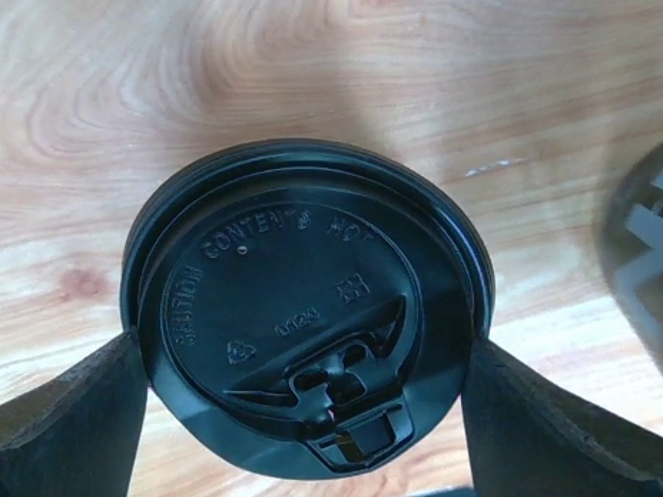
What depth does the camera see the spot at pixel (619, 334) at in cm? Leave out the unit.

20.6

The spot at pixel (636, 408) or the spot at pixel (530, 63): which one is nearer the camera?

spot at pixel (530, 63)

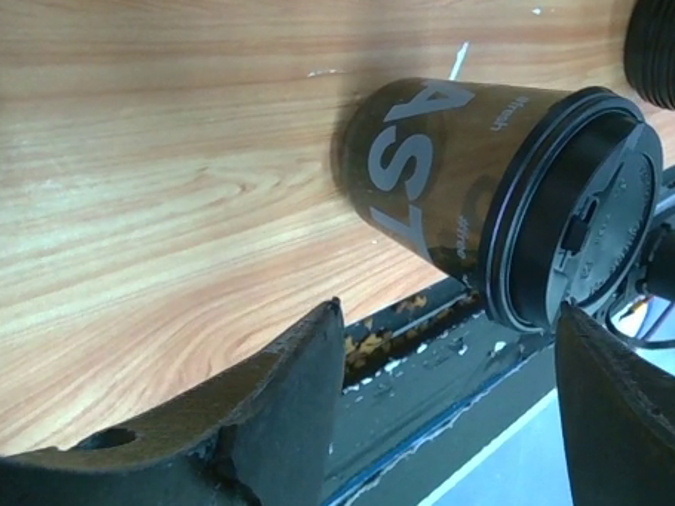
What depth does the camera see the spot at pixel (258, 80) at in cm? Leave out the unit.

22.8

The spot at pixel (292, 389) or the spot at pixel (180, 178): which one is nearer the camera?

spot at pixel (292, 389)

